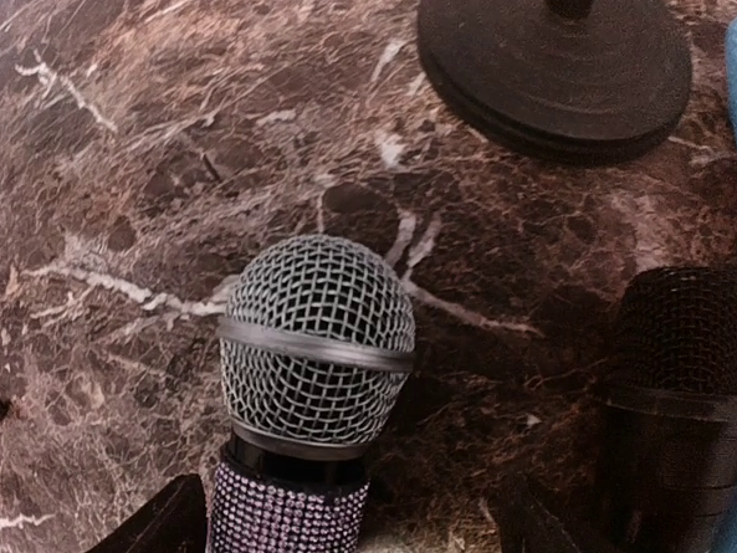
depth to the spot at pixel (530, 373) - 12.1 cm
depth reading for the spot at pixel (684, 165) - 12.2 cm
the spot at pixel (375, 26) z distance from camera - 15.4 cm
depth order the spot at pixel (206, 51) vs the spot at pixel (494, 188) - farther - The spot at pixel (206, 51)
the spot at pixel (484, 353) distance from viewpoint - 12.4 cm
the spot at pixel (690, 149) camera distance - 12.3 cm
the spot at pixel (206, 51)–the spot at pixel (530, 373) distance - 18.8 cm
